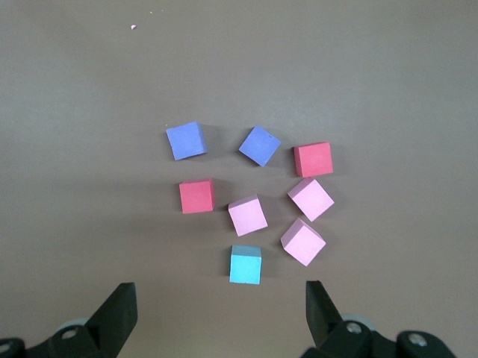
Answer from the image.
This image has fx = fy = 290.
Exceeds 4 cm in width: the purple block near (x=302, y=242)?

yes

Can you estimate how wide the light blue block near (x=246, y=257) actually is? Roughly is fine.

About 6 cm across.

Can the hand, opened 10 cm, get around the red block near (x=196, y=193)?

yes

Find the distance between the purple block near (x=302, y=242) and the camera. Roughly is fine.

Roughly 57 cm from the viewpoint.

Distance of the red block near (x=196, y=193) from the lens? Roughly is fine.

It's about 56 cm away.

